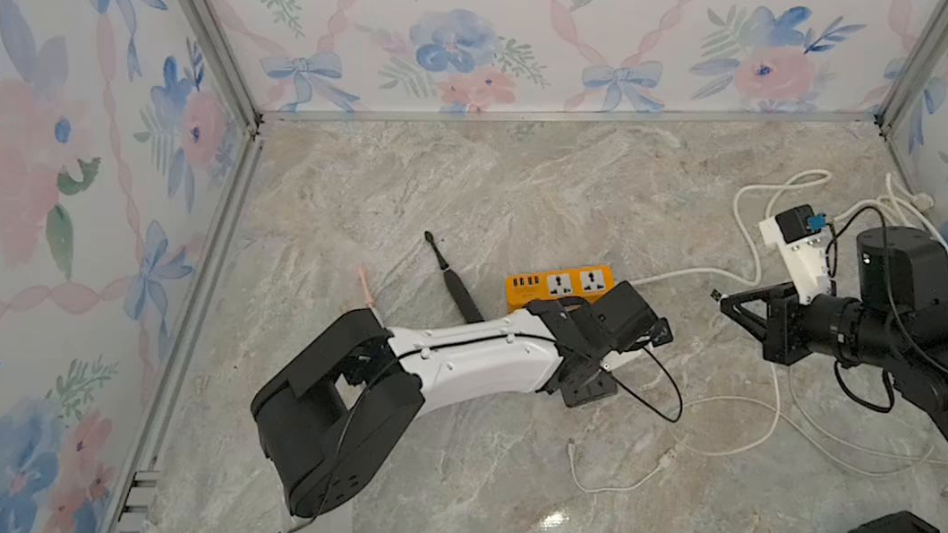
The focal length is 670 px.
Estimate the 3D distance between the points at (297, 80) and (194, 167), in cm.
23.7
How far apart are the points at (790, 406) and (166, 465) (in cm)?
81.4
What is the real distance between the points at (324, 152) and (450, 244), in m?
0.31
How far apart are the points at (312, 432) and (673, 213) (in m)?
0.74
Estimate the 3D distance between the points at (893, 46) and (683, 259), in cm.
53.4
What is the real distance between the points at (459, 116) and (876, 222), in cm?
74.4
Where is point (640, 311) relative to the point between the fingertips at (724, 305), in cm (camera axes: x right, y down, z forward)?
-9.8, 0.0, -3.3
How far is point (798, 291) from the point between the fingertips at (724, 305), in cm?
10.6
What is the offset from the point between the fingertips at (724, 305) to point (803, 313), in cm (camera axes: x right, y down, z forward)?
4.9, -0.9, -9.4
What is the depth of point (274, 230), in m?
1.08
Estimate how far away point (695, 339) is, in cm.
95.6
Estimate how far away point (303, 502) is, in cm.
45.5
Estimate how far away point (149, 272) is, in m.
0.95
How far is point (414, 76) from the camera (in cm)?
119.9
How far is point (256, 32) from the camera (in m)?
1.13
